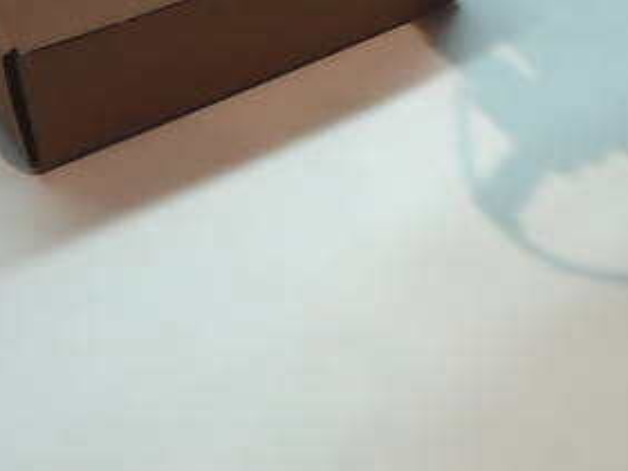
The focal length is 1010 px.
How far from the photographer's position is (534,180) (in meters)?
0.419

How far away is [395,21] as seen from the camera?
0.451 m

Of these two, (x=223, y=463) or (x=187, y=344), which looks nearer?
(x=223, y=463)

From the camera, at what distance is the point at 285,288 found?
0.380 meters

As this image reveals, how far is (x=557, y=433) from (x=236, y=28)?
19.1 centimetres

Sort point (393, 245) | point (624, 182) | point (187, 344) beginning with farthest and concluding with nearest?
point (624, 182) > point (393, 245) > point (187, 344)

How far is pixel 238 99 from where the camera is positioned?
0.424 m

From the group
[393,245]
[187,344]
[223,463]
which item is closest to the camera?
[223,463]

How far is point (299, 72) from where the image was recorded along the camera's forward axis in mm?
435

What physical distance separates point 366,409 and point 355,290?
0.048 metres

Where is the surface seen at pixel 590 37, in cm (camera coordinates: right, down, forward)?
(12.7, -9.1, 46.5)

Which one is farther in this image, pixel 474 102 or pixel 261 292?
pixel 474 102

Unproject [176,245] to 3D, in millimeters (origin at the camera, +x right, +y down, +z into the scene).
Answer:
(-51, 4, 385)

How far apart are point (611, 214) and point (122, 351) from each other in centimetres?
20.2

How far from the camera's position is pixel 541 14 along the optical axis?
46.9 centimetres

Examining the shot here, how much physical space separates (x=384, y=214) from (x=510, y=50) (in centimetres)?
10.9

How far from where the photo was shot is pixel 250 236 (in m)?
0.391

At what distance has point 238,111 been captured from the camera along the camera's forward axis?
422mm

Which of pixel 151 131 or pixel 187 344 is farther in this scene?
pixel 151 131

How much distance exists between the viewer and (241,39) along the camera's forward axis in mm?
399

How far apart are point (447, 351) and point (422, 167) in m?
0.083

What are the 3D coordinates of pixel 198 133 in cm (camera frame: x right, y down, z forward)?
(-4.5, -4.0, 41.3)

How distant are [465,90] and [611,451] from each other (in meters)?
0.169
